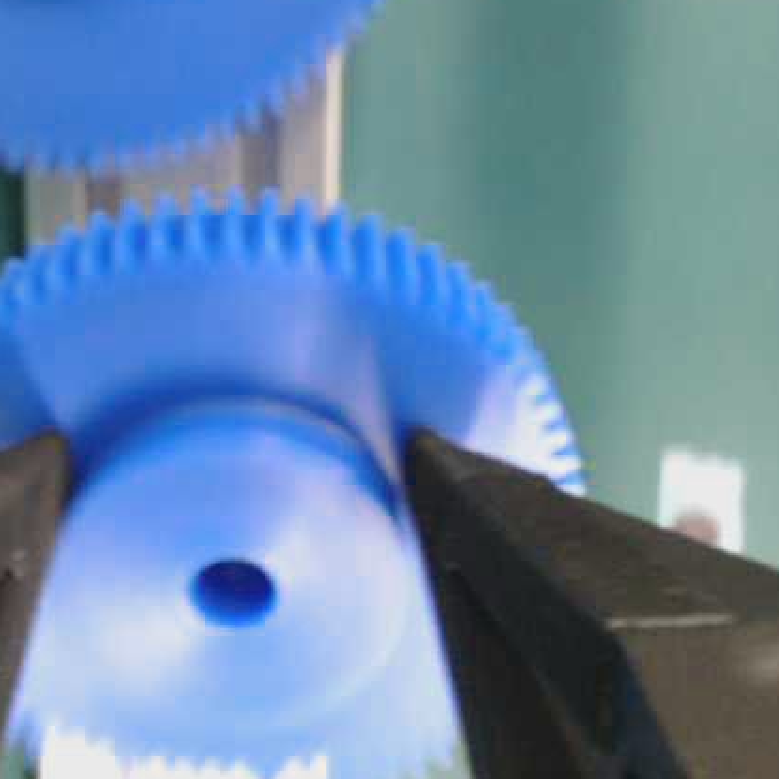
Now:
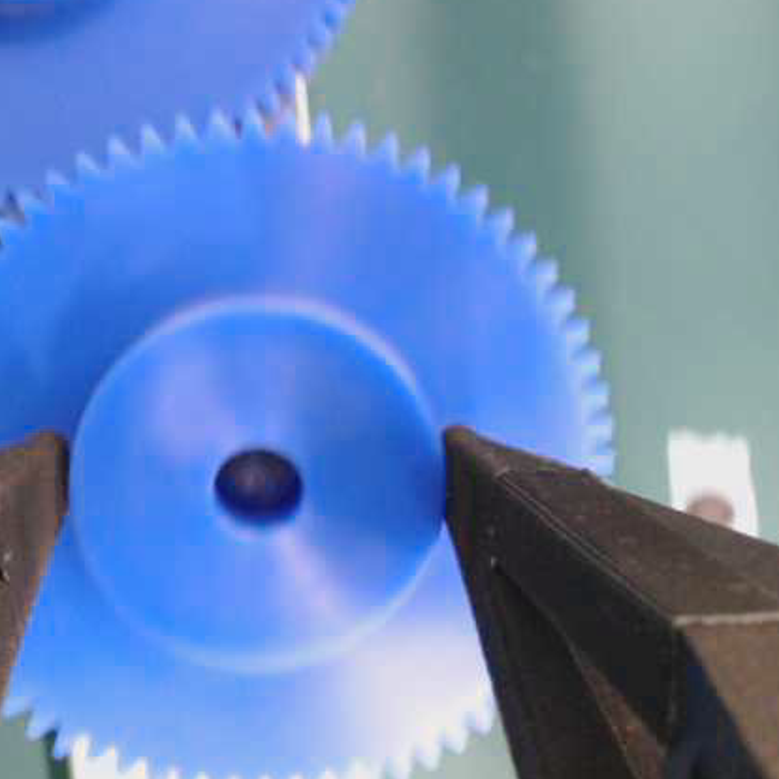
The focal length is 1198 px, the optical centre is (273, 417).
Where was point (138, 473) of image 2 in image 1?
out of view
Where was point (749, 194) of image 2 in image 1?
[585, 456]
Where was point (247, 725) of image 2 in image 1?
out of view
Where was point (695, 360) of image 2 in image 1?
hidden
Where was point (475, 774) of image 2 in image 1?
out of view
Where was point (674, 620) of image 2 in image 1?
on the gripper
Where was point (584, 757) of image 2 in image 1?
on the gripper
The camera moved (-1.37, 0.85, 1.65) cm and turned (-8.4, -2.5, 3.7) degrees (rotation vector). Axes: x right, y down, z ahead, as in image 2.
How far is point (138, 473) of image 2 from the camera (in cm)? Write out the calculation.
Same point in image 1: out of view, so can't triangulate
Depth ≈ 14.5 cm
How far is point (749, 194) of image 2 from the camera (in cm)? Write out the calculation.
Same point in image 1: (585, 456)
Lens distortion: small
Without the rotation = (585, 456) rotated by (8.4, 2.5, -3.7) degrees = (640, 257)
Parallax in x = 640 - 749 = -109 px
Pixels from centre = 640 - 273 = 367 px
Depth = (focal length * move right - pixels from centre * move ahead) / parallax = (1198 * (-1.37) - 367 * 1.65) / (-109) = (-1641.26 - 605.55) / (-109) = -2246.81 / (-109) = 20.6 cm
